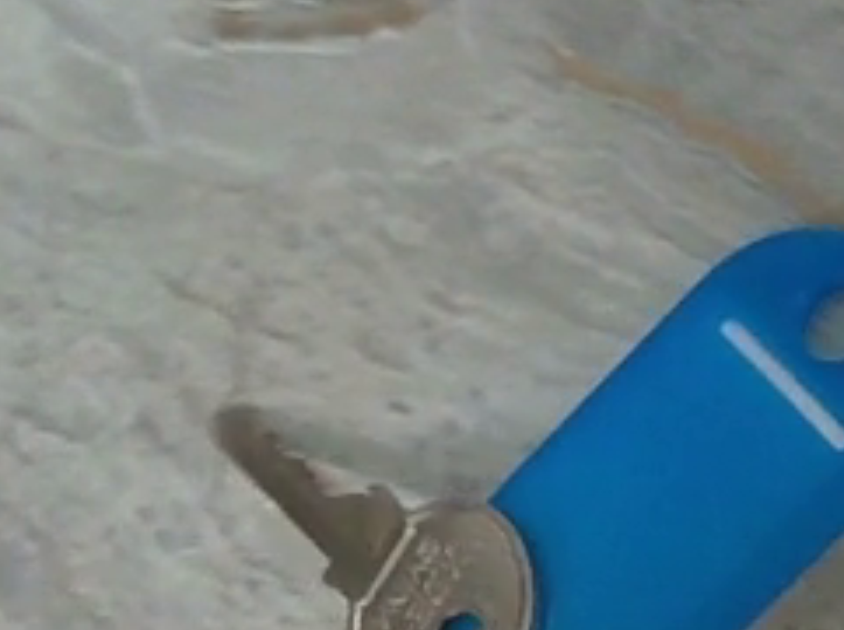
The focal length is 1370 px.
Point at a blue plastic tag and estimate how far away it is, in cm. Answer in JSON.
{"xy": [726, 449], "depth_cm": 10.0}
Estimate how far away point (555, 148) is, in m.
0.112
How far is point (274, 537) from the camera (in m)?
0.129
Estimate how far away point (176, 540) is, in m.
0.134
